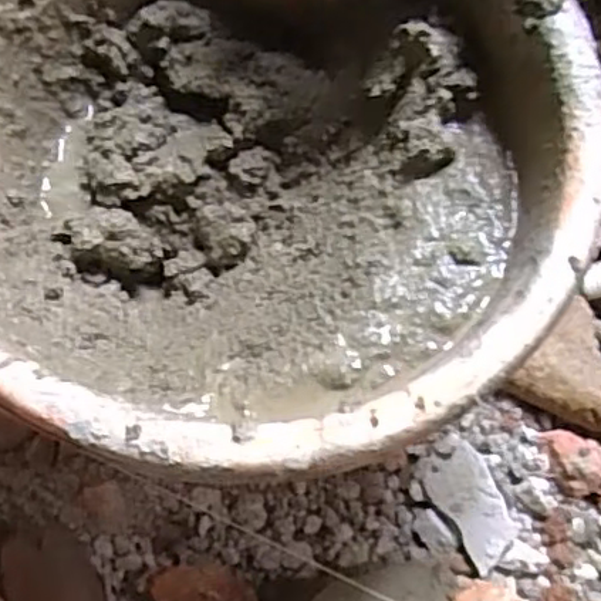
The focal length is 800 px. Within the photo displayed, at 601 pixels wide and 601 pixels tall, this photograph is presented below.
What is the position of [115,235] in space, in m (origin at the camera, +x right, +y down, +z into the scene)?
(-0.088, -0.031, 0.391)

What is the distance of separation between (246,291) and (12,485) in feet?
0.589

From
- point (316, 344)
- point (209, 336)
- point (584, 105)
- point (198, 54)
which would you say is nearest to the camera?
point (584, 105)

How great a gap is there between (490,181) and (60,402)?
7.11 inches

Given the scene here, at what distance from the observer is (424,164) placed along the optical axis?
0.321 m

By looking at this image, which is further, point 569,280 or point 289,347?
point 289,347

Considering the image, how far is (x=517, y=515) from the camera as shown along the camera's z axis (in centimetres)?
39.7

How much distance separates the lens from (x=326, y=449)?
0.239 m

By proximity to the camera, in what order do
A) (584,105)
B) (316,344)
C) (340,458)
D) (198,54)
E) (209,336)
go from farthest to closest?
1. (198,54)
2. (209,336)
3. (316,344)
4. (584,105)
5. (340,458)

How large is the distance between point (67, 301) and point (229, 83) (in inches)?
5.14

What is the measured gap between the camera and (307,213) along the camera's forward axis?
380 millimetres

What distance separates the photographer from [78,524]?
16.98 inches

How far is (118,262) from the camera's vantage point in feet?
1.304

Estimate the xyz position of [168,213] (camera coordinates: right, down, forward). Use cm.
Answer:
(-6.6, -4.3, 41.1)

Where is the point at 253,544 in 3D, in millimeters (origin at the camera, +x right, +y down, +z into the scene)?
(-24, 127, 408)

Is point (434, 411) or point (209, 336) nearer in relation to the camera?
point (434, 411)

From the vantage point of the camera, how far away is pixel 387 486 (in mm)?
418

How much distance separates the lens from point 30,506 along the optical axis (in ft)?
1.429

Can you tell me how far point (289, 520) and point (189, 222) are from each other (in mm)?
163

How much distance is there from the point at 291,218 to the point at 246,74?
0.074m

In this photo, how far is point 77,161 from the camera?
1.357 ft

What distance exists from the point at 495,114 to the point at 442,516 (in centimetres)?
20.2

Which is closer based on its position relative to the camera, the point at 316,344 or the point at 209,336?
the point at 316,344
